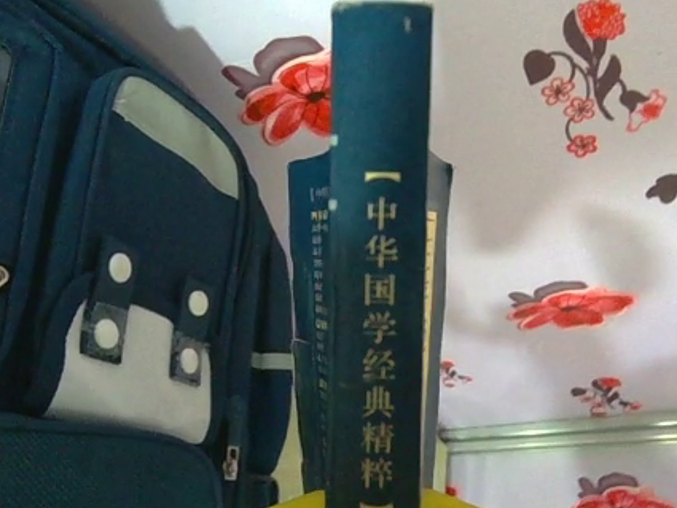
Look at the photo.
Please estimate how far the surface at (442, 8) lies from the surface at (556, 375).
around 48.4 cm
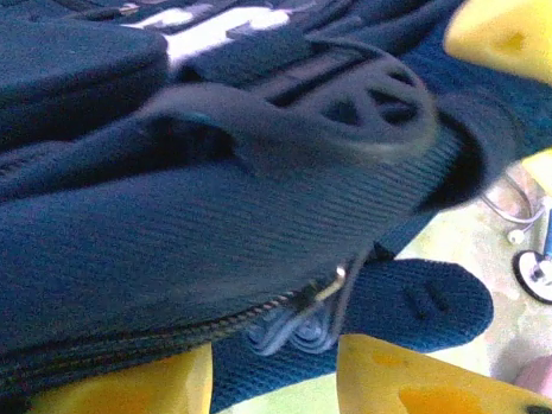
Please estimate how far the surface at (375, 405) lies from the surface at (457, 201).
around 3.5 cm
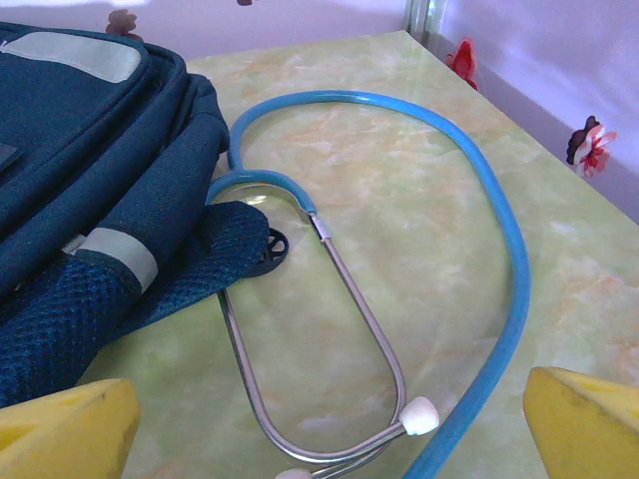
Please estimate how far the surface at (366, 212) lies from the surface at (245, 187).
around 7.8 cm
